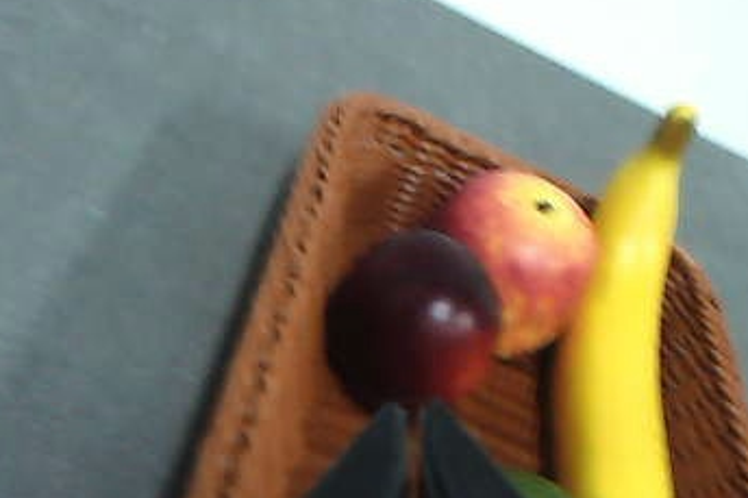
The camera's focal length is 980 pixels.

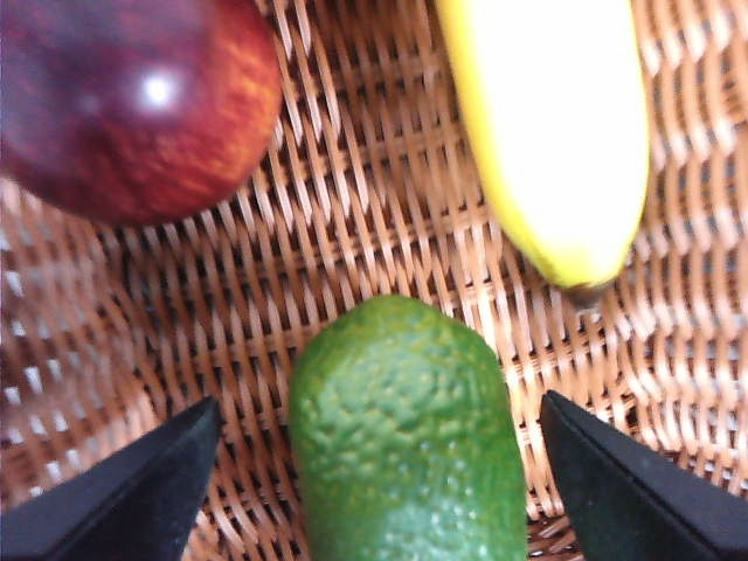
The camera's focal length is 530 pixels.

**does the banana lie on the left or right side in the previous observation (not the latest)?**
Right

